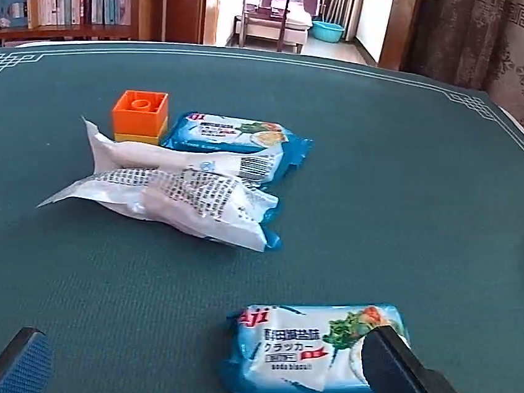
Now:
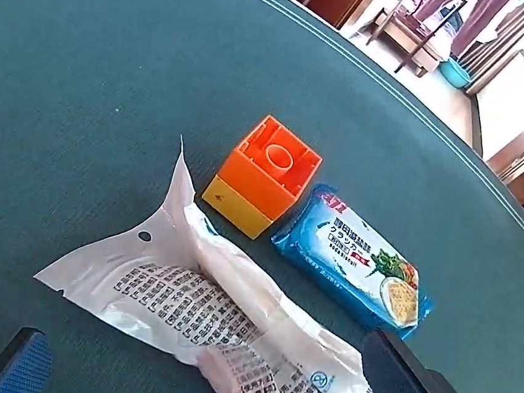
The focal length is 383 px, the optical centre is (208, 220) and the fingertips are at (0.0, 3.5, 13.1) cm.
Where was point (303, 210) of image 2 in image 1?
[175, 126]
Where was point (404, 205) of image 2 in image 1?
[261, 106]
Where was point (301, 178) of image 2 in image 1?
[158, 105]
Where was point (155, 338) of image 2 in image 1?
[110, 195]
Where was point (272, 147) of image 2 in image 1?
[135, 101]
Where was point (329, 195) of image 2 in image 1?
[191, 115]
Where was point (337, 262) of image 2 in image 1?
[211, 138]
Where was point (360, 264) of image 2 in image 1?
[229, 134]
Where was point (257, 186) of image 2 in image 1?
[137, 121]
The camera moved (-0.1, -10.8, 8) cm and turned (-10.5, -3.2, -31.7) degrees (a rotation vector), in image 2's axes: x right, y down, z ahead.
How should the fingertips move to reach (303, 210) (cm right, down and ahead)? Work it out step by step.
In image 1: (175, 126)
Lens distortion: small
Corrected for the turn = (175, 126) rotated by (10.5, 3.2, 31.7) degrees = (272, 53)
Parallax in y = 53 - 210 = -157 px
Pixels from centre = 53 - 220 = -167 px
Depth = (focal length · move down - pixels from centre · move ahead) / parallax = (383 · (-10.8) - (-167) · 8) / (-157) = (-4136.4 - (-1336)) / (-157) = -2800.4 / (-157) = 17.8 cm
Right of the camera = (x - centre x) · depth / focal length = (303 - 208) · 17.8 / 383 = 4.4 cm
Down from the camera = (y - centre y) · depth / focal length = (210 - 220) · 17.8 / 383 = -0.5 cm
From the fingertips = (right, down, depth) - fingertips = (4.4, -0.5, 17.8) - (0.0, 3.5, 13.1) = (4.4, -4.0, 4.7) cm
Between the fingers? no
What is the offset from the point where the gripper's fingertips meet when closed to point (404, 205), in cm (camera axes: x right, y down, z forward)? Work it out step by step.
In image 1: (261, 106)
Lens distortion: noticeable, but triangulation still works here
Corrected for the turn = (261, 106) rotated by (10.5, 3.2, 31.7) degrees = (363, 82)
Parallax in y = 82 - 205 = -123 px
Pixels from centre = 82 - 220 = -138 px
Depth = (focal length · move down - pixels from centre · move ahead) / parallax = (383 · (-10.8) - (-138) · 8) / (-123) = (-4136.4 - (-1104)) / (-123) = -3032.4 / (-123) = 24.7 cm
Right of the camera ≈ 13.9 cm
Down from the camera ≈ -1.1 cm
From the fingertips = (right, down, depth) - fingertips = (13.9, -1.1, 24.7) - (0.0, 3.5, 13.1) = (13.9, -4.6, 11.6) cm
Between the fingers? no
